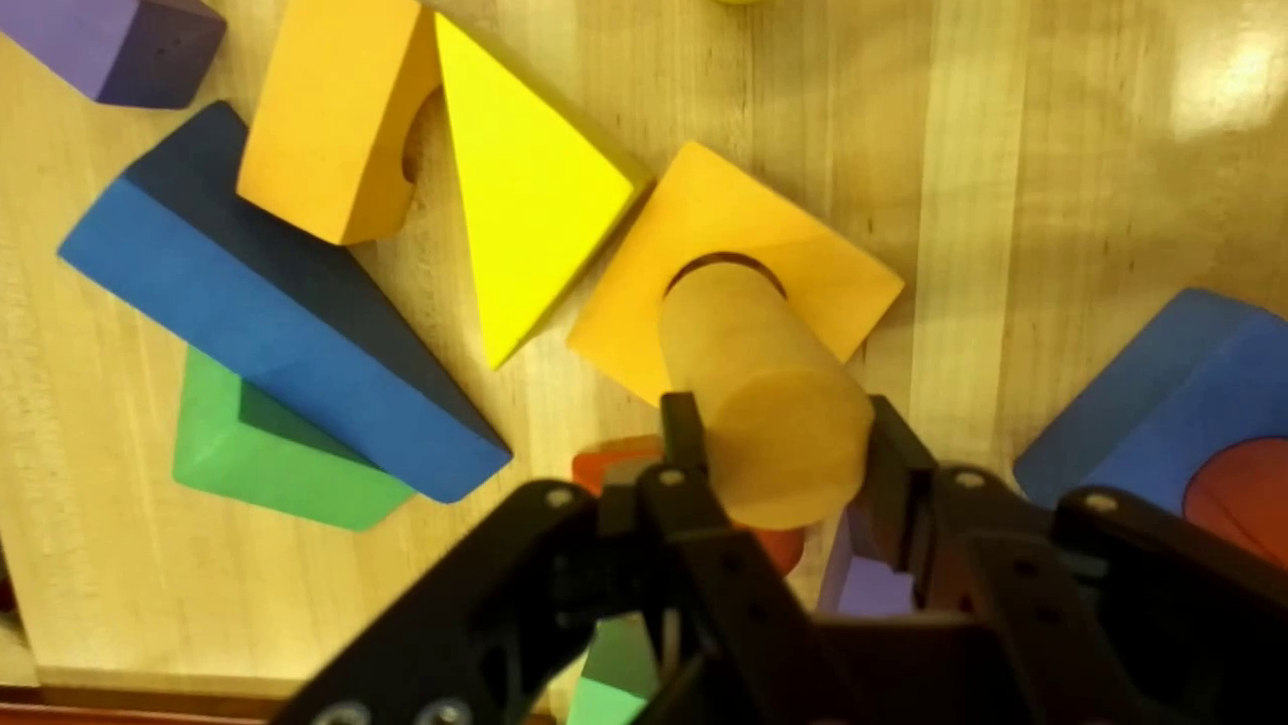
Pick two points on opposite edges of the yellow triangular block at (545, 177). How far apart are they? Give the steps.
Real span ≈ 4.9 cm
Endpoints: (460, 191), (622, 166)
Span in pixels = √((622 − 460)² + (191 − 166)²) = 164 px
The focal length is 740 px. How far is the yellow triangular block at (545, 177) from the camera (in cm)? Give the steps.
Distance from the camera = focal length × real span / span in pixels = 740 × 4.9 / 164 = 22.1 cm
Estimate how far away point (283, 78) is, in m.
0.215
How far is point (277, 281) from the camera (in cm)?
22.6
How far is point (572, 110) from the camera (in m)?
0.224
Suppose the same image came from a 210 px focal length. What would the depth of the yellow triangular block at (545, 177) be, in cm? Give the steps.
Distance from the camera = focal length × real span / span in pixels = 210 × 4.9 / 164 = 6.3 cm
